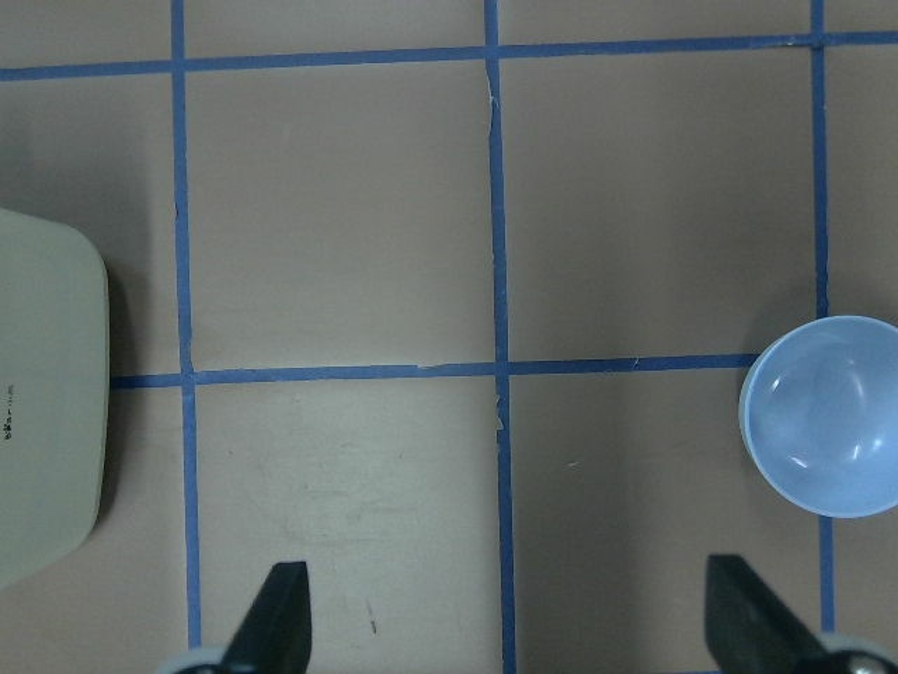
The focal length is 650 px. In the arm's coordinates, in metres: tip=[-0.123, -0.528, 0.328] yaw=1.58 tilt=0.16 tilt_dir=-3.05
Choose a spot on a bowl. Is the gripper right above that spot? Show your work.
Bowl: pixel (818, 400)
Spot straight below the gripper: (480, 433)
Offset right in the picture ≈ 0.252 m
Offset up in the picture ≈ 0.020 m
Picture right, in the arm's axes = (cos(yaw), sin(yaw)) = (cos(1.58), sin(1.58)) = (-0.009, 1.000)
Picture up, in the arm's axes = (-sin(yaw), cos(yaw)) = (-1.000, -0.009)
Move = offset right · picture right + offset up · picture up = 0.252 · (-0.009, 1.000) + 0.020 · (-1.000, -0.009) = (-0.022, 0.252) m
Goal = tip + move = (-0.123, -0.528) + (-0.022, 0.252) = (-0.145, -0.276) m
Distance to move = √((-0.022)² + 0.252²) = 0.253 m
Lined up (within 0.02 m)? 0.253 ≥ 0.02, so no
